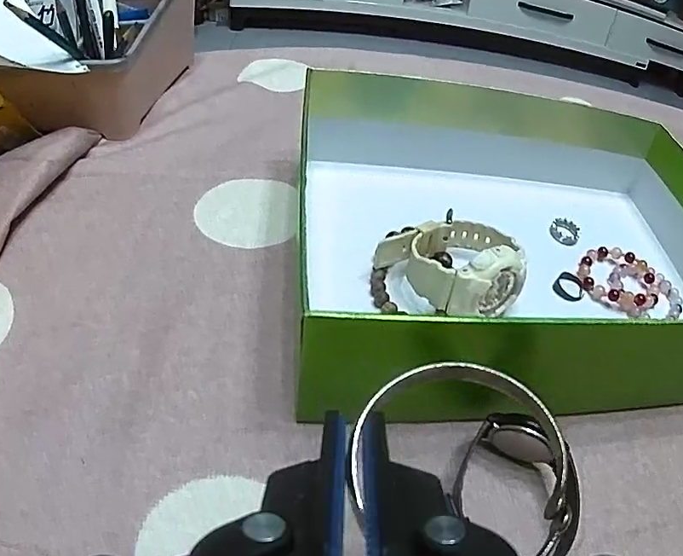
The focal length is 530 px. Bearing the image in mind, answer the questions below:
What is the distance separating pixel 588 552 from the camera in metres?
0.19

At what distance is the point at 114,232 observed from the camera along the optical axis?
29.7cm

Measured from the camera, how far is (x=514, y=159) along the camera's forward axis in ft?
1.20

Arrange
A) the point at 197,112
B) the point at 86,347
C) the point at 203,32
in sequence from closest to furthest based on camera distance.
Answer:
the point at 86,347
the point at 197,112
the point at 203,32

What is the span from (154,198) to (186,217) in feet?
0.10

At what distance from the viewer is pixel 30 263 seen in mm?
271

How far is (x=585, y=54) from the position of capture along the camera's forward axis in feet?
5.94

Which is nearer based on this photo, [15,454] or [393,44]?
[15,454]

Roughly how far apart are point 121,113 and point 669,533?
439mm

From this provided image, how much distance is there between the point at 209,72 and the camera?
0.46m

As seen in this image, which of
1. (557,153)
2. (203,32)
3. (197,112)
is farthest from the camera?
(203,32)

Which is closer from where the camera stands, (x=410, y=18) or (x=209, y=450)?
(x=209, y=450)

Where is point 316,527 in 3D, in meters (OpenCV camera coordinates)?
(-0.004, 0.042, 0.081)

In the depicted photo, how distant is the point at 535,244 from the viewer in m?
0.33

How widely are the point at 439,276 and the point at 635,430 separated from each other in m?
0.13

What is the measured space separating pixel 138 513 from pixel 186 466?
1.15 inches

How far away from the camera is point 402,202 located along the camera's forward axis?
34.0cm

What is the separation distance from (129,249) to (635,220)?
0.36 meters

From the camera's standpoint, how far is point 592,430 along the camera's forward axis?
0.766 ft

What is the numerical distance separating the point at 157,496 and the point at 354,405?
0.300ft

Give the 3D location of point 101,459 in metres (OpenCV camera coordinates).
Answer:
(-0.103, 0.077, 0.198)

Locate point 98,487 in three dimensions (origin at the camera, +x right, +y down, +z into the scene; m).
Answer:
(-0.102, 0.086, 0.189)

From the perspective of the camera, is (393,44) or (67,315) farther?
(393,44)
